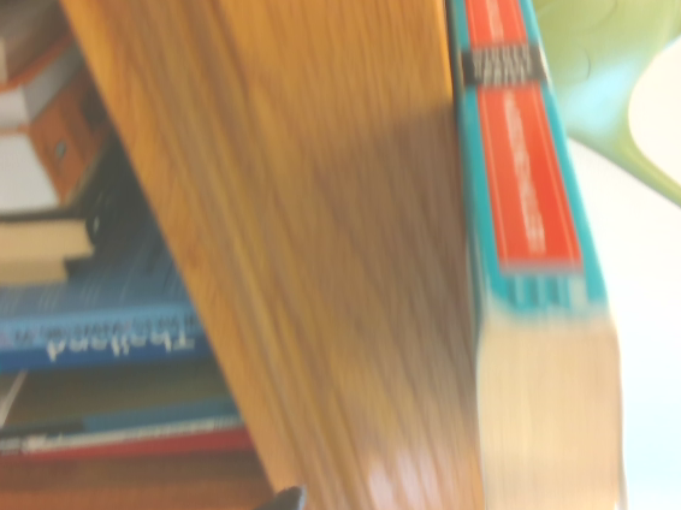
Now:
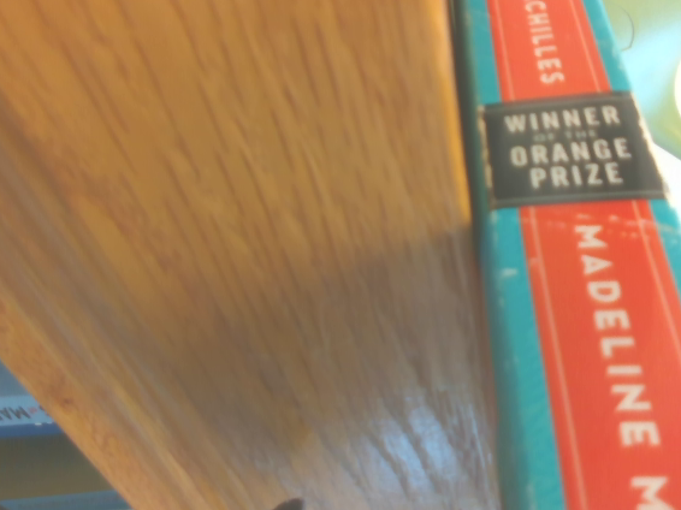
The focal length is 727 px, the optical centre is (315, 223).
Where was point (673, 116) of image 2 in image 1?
[626, 140]
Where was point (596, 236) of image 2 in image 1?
[513, 101]
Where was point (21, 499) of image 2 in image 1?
[99, 412]
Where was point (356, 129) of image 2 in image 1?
[398, 45]
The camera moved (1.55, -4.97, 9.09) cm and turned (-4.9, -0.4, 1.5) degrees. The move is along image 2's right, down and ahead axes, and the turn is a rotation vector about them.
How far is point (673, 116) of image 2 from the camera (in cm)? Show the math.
Match in image 1: (626, 140)
Lens distortion: small
Without the rotation = (626, 140) rotated by (4.9, 0.4, -1.5) degrees = (633, 68)
Parallax in y = 68 − 116 = -48 px
Pixels from centre = 68 − 223 = -155 px
Depth = (focal length × move down − pixels from centre × move ahead) ÷ parallax = (727 × (-4.97) − (-155) × 9.09) ÷ (-48) = (-3613.19 − (-1408.95)) ÷ (-48) = -2204.24 ÷ (-48) = 45.9 cm
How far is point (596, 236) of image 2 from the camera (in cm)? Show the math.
Match in image 1: (513, 101)
Lens distortion: small
Without the rotation = (513, 101) rotated by (4.9, 0.4, -1.5) degrees = (518, 30)
Parallax in y = 30 − 236 = -206 px
Pixels from centre = 30 − 223 = -193 px
Depth = (focal length × move down − pixels from centre × move ahead) ÷ parallax = (727 × (-4.97) − (-193) × 9.09) ÷ (-206) = (-3613.19 − (-1754.37)) ÷ (-206) = -1858.82 ÷ (-206) = 9.0 cm
